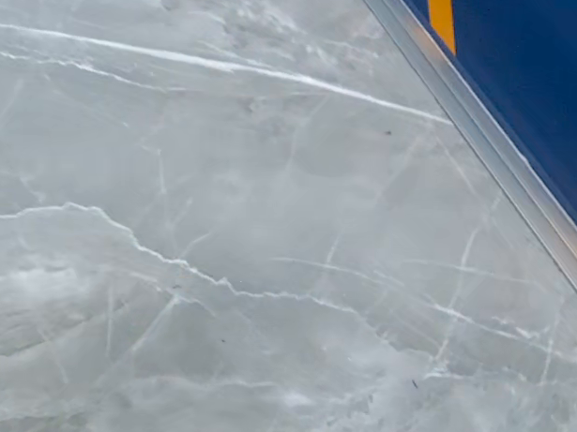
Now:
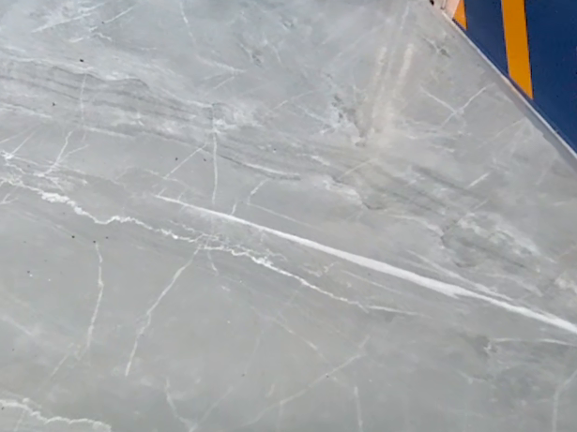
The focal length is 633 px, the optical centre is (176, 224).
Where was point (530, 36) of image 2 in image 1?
out of view
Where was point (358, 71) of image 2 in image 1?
out of view
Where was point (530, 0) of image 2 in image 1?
out of view
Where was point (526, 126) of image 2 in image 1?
out of view
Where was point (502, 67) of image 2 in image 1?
out of view
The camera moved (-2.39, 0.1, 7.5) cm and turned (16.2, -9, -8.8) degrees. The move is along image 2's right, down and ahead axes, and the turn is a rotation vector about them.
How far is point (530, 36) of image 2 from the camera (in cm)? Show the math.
In image 1: out of view, so can't triangulate
Estimated depth ≈ 40.1 cm
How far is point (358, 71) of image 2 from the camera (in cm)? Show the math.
In image 1: out of view, so can't triangulate
Estimated depth ≈ 33.6 cm
